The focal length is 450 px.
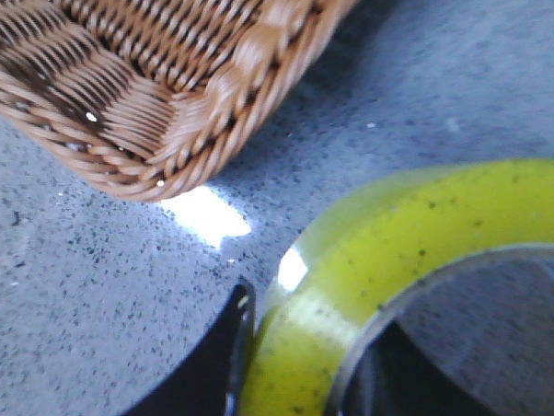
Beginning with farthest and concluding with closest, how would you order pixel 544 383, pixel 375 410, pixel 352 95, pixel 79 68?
pixel 352 95 > pixel 79 68 > pixel 544 383 > pixel 375 410

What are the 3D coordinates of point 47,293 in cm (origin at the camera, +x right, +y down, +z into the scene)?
(-11.2, 4.1, 22.5)

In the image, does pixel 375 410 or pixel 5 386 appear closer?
pixel 375 410

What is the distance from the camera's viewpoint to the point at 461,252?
7.8 centimetres

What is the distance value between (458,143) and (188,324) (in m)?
0.154

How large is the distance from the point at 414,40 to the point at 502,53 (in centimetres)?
4.0

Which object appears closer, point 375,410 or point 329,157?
point 375,410

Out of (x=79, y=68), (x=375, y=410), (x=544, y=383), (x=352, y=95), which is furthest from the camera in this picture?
(x=352, y=95)

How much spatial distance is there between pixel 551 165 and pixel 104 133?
0.448 feet

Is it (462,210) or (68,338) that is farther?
(68,338)

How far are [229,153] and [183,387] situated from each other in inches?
3.55

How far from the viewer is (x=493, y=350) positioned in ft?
0.482

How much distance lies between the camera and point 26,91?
15.6 cm

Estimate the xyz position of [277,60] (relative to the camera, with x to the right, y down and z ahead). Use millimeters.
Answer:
(0, -49, 150)

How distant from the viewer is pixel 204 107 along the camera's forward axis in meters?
0.188

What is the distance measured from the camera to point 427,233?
0.259ft

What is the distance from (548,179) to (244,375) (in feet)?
0.230

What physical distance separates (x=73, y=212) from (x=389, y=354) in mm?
188

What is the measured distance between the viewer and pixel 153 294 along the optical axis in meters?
0.221

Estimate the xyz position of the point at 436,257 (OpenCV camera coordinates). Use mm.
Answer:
(28, 9, 78)

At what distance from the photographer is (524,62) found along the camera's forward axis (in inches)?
8.06

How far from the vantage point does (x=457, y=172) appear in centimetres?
8.3

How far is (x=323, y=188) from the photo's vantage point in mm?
213
